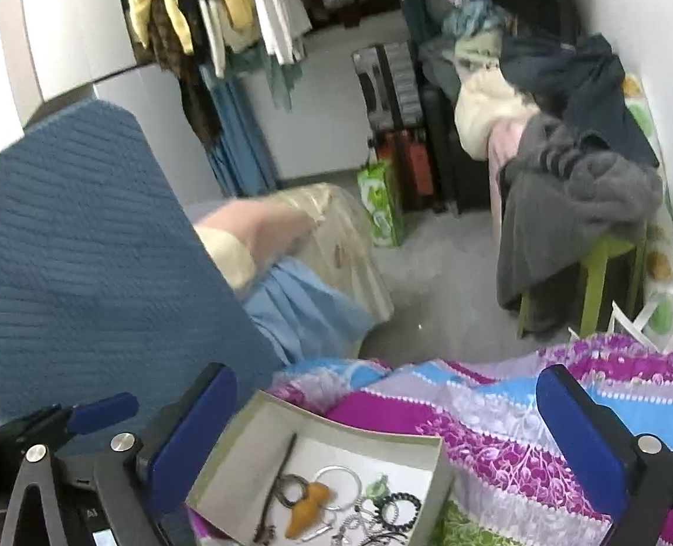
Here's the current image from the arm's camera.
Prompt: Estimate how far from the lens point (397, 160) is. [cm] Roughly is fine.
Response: Roughly 161 centimetres.

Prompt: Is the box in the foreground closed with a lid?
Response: No, it's open.

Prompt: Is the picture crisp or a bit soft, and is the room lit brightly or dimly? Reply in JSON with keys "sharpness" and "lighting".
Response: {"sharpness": "a bit soft", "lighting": "somewhat dim"}

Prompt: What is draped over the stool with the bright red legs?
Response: The legs are green; a pile of clothes is on it.

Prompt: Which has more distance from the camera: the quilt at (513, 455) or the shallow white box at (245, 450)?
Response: The shallow white box.

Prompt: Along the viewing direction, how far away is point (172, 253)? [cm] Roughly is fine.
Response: Roughly 41 centimetres.

